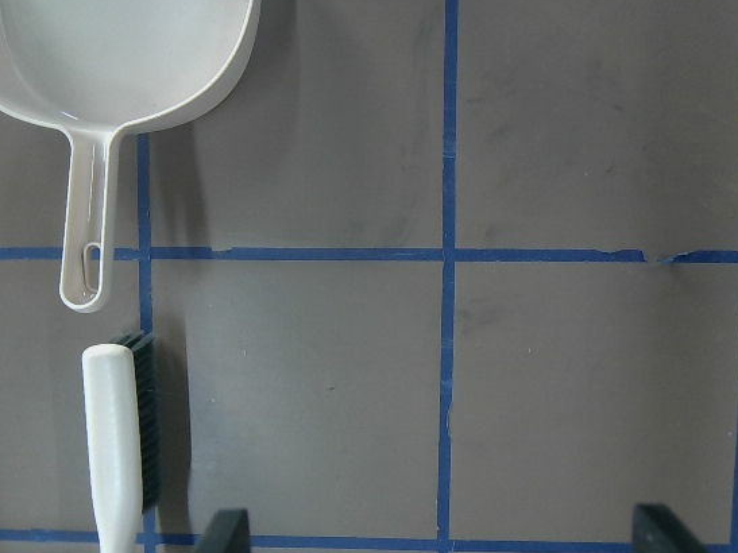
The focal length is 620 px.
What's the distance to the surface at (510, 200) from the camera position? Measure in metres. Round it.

0.49m

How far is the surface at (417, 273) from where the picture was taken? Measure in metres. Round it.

0.49m

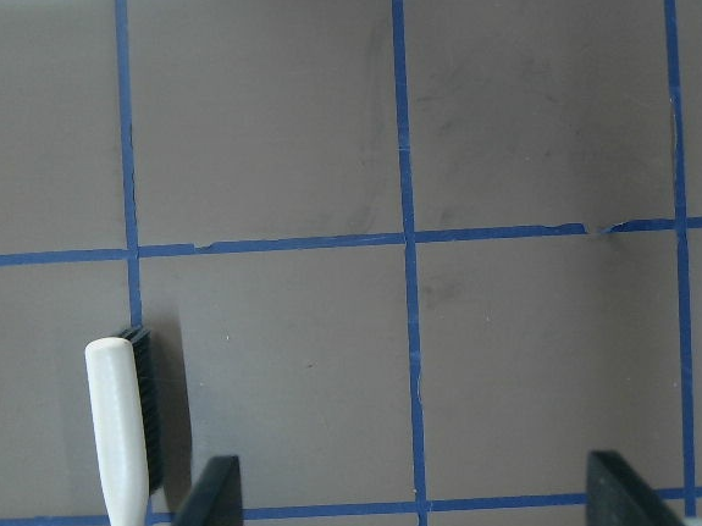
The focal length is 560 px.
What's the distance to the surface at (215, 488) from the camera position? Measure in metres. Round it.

0.13m

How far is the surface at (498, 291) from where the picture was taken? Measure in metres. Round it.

0.49m

